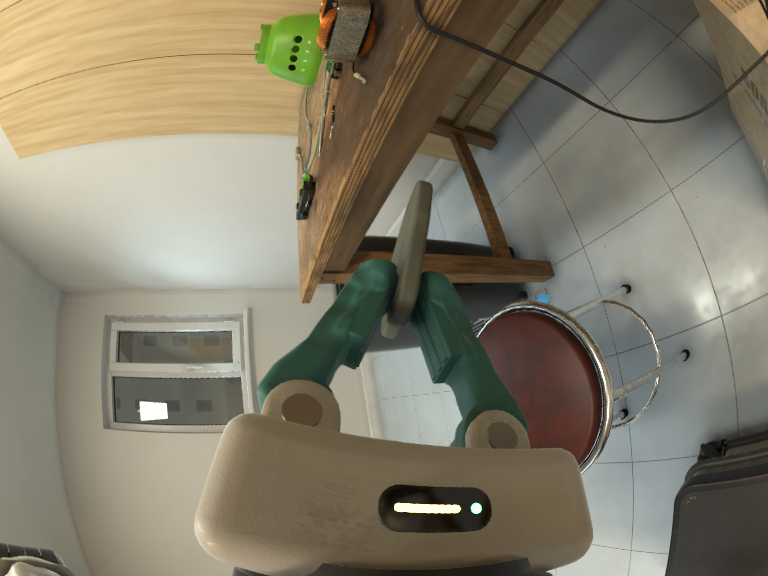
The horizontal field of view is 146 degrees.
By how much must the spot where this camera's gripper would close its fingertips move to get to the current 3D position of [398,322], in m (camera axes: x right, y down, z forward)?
(-0.002, 0.013, -0.014)

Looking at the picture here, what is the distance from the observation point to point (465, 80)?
0.778 meters

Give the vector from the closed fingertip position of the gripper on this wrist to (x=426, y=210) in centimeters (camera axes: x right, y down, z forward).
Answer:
(0.9, -3.0, -0.7)

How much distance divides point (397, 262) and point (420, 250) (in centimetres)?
2.7

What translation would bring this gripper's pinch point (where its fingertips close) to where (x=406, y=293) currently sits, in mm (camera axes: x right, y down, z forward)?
(0, 2, -20)

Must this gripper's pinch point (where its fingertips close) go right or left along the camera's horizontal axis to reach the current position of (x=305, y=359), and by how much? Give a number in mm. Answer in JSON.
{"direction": "left", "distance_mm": 28}

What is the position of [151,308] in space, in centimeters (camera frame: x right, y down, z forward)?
(-170.3, 15.0, 175.0)

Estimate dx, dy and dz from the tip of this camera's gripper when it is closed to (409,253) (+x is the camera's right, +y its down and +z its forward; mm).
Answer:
(2, -12, -14)

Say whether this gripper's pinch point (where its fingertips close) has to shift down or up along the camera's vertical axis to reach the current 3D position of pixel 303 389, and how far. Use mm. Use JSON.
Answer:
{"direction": "down", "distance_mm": 24}

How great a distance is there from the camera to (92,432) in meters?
1.231

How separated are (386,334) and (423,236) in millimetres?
43

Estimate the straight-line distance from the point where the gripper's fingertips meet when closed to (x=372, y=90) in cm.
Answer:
17.3

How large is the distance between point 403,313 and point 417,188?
56 millimetres

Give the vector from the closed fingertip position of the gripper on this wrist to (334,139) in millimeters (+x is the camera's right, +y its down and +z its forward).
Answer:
(-64, -170, 192)

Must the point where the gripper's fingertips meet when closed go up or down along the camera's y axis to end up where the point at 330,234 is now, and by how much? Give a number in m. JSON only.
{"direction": "up", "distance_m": 0.064}

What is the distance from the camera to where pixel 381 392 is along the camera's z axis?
2.071 m

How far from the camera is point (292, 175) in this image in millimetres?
1121

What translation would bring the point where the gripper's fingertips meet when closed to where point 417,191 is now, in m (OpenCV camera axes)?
(0.007, -0.041, 0.001)

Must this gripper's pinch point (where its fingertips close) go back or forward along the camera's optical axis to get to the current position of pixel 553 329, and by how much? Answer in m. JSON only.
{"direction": "forward", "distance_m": 0.213}

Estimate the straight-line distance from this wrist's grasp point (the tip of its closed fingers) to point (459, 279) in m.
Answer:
0.580
